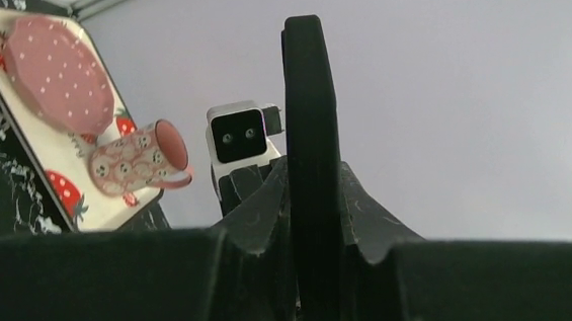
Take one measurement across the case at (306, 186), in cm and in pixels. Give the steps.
Actual size ≈ 1.2 cm
Edges: (288, 188), (339, 185)
Size in pixels = √((339 - 288)² + (188 - 185)²) = 51 px
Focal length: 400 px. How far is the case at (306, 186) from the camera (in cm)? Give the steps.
Distance from the camera = focal length × actual size / size in pixels = 400 × 1.2 / 51 = 9.4 cm
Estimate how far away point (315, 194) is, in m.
0.09
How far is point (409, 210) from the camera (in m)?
0.80
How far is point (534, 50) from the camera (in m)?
0.77
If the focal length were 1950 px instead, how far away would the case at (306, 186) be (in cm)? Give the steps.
Distance from the camera = focal length × actual size / size in pixels = 1950 × 1.2 / 51 = 45.9 cm
